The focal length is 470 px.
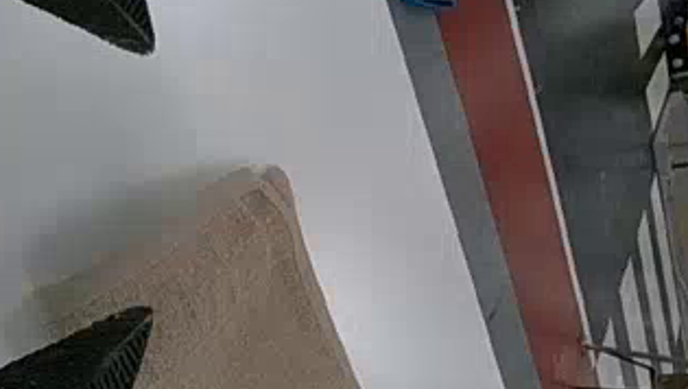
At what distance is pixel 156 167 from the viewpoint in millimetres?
273

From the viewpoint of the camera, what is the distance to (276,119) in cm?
33.7

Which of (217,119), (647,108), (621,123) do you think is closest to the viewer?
(217,119)

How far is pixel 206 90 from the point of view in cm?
29.7

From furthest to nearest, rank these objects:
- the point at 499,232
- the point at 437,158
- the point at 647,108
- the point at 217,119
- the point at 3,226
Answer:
the point at 647,108 → the point at 499,232 → the point at 437,158 → the point at 217,119 → the point at 3,226

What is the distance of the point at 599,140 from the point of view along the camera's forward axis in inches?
156.40

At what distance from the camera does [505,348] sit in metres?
2.395

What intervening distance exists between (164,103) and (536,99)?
2.987m

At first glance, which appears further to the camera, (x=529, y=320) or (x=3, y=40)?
(x=529, y=320)

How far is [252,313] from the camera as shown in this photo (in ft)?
0.995

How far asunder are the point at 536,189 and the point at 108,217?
2.872m

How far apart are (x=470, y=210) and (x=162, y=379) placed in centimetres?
205.9

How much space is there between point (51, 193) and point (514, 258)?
255.5cm

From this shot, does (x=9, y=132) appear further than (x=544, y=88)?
No

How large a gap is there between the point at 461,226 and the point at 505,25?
4.166ft

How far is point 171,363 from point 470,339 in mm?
354

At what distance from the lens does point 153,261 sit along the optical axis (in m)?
0.260

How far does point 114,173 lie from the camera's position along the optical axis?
0.837ft

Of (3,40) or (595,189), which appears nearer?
(3,40)

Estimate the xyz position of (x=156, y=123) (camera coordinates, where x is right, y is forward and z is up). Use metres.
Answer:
(-0.109, 0.273, 0.041)

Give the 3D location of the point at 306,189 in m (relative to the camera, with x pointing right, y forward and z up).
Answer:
(-0.028, 0.356, 0.004)

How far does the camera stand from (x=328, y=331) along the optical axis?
0.353 metres

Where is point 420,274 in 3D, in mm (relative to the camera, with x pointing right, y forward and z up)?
(74, 459, -77)
